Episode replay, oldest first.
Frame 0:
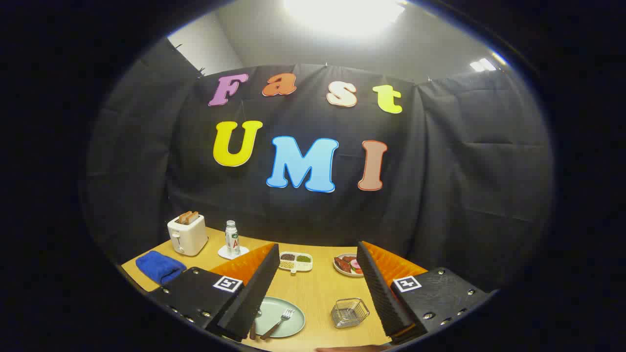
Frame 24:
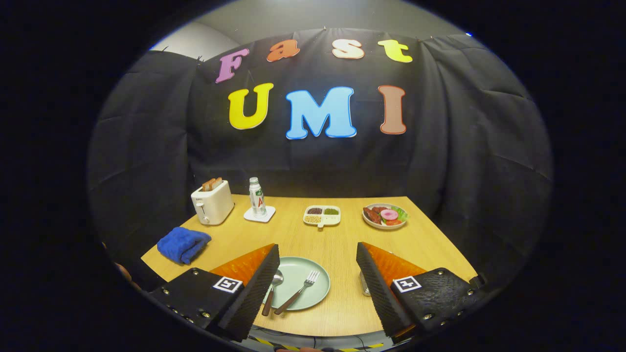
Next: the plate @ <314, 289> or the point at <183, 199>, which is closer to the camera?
the plate @ <314, 289>
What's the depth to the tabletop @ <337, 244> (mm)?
498 mm
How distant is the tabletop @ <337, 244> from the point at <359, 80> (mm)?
856 mm
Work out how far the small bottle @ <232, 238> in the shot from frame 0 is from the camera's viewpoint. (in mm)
555 mm
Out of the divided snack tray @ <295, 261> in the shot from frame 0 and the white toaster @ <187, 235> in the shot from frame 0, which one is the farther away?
the divided snack tray
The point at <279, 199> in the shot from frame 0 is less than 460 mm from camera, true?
no
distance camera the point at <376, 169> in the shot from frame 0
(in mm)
810 mm
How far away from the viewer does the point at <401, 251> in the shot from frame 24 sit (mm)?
422 mm
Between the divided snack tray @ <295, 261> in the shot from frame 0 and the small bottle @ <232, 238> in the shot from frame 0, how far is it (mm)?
291 mm
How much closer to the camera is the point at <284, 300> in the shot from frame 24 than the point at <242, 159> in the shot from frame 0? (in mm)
541 mm
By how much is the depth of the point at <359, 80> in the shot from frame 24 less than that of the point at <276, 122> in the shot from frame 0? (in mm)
177 mm
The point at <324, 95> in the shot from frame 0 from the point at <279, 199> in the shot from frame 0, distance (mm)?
724 mm
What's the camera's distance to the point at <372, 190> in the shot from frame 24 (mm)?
815 mm
